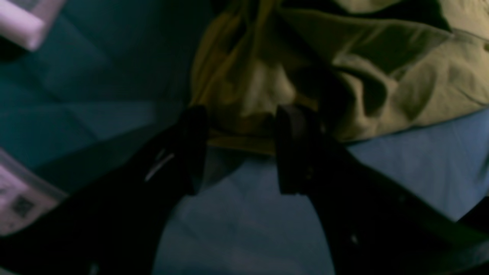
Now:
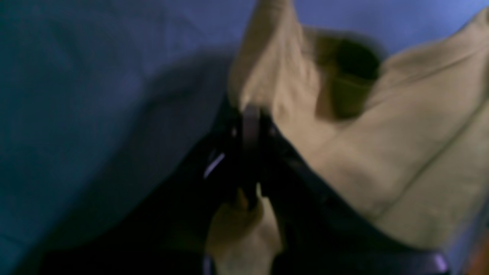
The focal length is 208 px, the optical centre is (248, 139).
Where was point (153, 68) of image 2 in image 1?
out of view
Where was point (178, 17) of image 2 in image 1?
out of view
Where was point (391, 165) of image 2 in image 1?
[452, 11]
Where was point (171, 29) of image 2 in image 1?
out of view
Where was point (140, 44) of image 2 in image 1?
out of view
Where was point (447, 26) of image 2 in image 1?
out of view
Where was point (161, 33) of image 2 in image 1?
out of view
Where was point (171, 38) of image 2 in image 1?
out of view
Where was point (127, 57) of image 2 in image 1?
out of view
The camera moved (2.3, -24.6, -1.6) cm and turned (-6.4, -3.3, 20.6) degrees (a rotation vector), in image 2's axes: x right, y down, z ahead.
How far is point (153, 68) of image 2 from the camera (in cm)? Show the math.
Same point in image 1: out of view, so can't triangulate
Estimated depth ≈ 14.2 cm
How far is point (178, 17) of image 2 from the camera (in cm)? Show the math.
Same point in image 1: out of view, so can't triangulate
Estimated depth ≈ 14.6 cm
